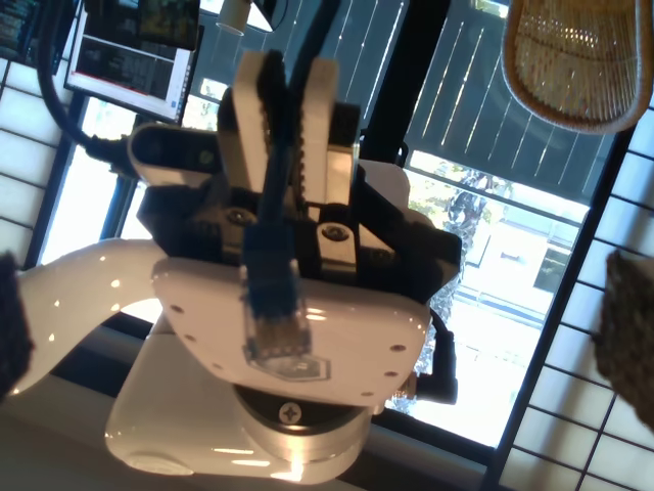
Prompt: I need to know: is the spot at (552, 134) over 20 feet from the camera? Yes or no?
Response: No.

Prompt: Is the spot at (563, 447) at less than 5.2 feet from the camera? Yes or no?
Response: No.

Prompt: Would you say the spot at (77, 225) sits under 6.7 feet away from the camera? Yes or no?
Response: No.

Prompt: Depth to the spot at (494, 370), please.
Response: 8.1 feet.

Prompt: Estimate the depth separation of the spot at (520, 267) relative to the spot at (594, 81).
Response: 1.8 feet.

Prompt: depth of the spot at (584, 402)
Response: 7.0 feet.

